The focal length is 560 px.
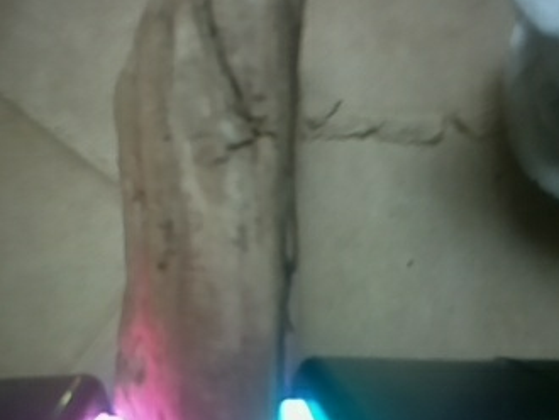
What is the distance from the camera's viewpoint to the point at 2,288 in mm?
74

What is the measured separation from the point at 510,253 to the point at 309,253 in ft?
0.09

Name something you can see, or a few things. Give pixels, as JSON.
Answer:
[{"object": "wood chip", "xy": [214, 261]}]

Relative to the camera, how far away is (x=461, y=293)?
0.08 m

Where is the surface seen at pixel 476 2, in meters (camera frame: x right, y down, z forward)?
(0.029, -0.031, 0.087)

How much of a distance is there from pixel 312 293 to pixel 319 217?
0.42 inches

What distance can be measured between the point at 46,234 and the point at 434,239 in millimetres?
55

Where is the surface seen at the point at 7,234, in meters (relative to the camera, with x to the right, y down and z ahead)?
(-0.038, 0.003, 0.075)

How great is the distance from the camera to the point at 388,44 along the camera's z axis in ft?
0.28

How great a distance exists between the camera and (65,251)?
0.247 ft

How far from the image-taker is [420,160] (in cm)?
8.3

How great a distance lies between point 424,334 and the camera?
0.08m

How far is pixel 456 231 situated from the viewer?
83 mm

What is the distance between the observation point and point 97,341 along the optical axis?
0.244 feet
